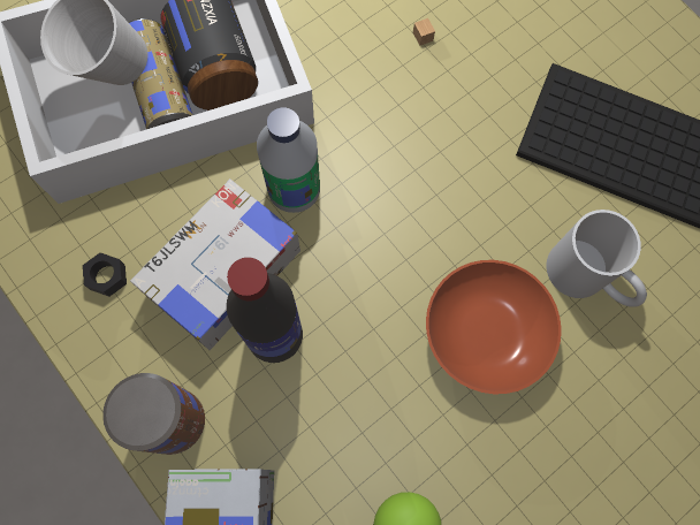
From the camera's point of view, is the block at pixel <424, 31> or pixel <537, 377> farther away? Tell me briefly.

The block at pixel <424, 31>, I'd say.

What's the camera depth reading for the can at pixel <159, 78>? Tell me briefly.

Depth: 777 mm.

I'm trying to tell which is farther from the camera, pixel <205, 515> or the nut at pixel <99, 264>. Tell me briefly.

The farther one is the nut at pixel <99, 264>.

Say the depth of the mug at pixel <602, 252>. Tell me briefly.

I'd say 773 mm.

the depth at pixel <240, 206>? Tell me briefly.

Somewhere near 728 mm.

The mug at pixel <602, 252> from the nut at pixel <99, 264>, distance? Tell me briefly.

It's about 550 mm.

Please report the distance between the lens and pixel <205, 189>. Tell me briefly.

Pixel <205, 189> sits about 800 mm away.

